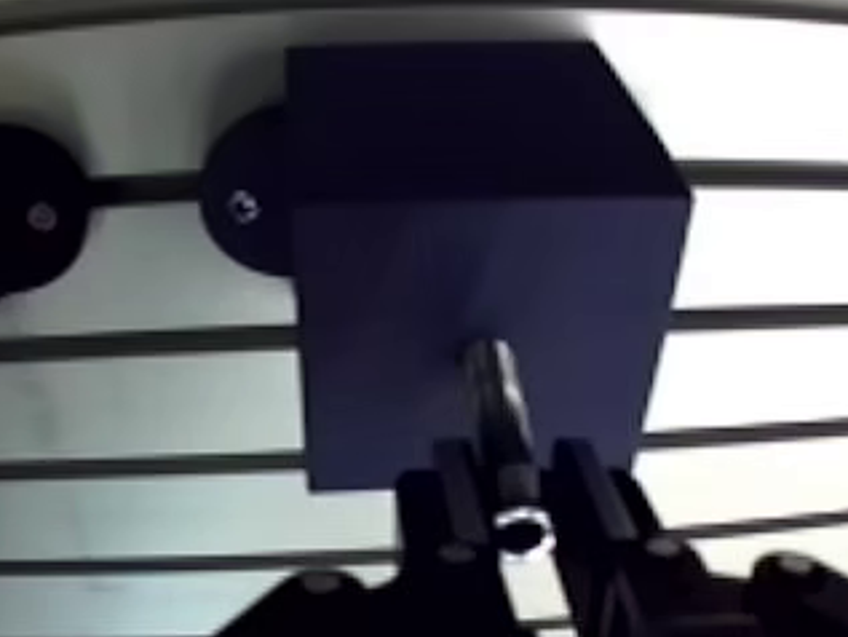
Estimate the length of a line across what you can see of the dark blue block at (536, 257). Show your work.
Physical span ≈ 7.6 cm
Edge pixels: (282, 270), (683, 251)
Span in pixels = √((683 − 282)² + (270 − 251)²) = 401 px
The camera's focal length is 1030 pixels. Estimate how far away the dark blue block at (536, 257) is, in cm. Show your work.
Distance from the camera = focal length × physical span ÷ span in pixels = 1030 × 7.6 ÷ 401 = 19.5 cm
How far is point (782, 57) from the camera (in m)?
0.232
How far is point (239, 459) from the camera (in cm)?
32.4
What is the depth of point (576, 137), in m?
0.195
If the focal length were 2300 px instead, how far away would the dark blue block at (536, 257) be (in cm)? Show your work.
Distance from the camera = focal length × physical span ÷ span in pixels = 2300 × 7.6 ÷ 401 = 43.6 cm
